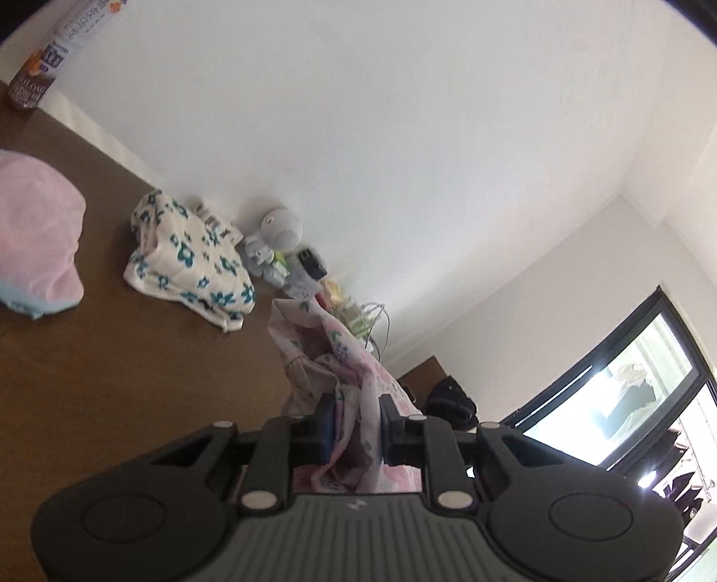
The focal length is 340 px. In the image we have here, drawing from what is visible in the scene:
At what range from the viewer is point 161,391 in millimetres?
245

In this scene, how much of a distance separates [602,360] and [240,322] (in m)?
1.831

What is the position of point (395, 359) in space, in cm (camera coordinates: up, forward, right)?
(-18.7, 176.3, 19.8)

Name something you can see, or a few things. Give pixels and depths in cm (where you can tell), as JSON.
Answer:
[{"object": "box", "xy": [309, 268], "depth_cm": 74.8}, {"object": "dark window", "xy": [628, 394]}, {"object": "brown table", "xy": [134, 381], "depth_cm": 22.1}, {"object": "thin pink floral garment", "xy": [323, 358]}, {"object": "white round speaker", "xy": [278, 223], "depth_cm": 59.1}, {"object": "pink folded cloth", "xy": [35, 241]}]

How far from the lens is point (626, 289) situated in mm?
1441

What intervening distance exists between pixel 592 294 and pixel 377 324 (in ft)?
4.110

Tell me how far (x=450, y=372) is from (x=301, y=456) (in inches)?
66.77

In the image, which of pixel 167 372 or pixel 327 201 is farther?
pixel 327 201

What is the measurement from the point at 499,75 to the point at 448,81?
0.507 feet

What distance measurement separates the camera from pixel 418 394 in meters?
1.461

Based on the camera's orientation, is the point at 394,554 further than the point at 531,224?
No

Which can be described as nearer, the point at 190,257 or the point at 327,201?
the point at 190,257

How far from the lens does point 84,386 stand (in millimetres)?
171

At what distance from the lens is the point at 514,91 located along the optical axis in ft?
1.958

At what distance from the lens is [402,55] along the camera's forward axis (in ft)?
1.440

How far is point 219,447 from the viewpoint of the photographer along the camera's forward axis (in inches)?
3.12

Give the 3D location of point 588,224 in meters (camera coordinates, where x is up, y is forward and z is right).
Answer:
(0.595, 1.576, 1.370)

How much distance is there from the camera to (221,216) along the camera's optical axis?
557 millimetres
